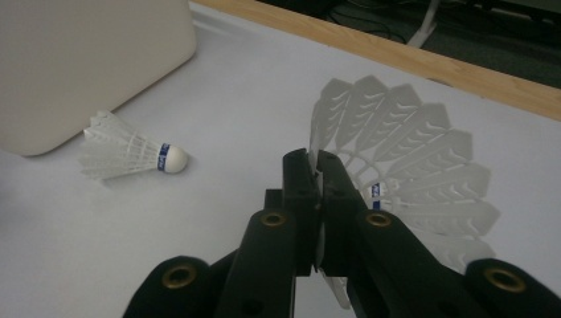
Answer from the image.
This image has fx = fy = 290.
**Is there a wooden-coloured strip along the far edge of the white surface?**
Yes, there is.

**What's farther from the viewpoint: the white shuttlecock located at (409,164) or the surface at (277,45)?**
The surface at (277,45).

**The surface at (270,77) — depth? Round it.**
14 inches.

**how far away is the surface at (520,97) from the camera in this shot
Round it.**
14 inches.

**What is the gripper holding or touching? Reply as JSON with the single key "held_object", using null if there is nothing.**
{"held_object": "white shuttlecock"}

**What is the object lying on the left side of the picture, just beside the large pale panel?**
A white shuttlecock

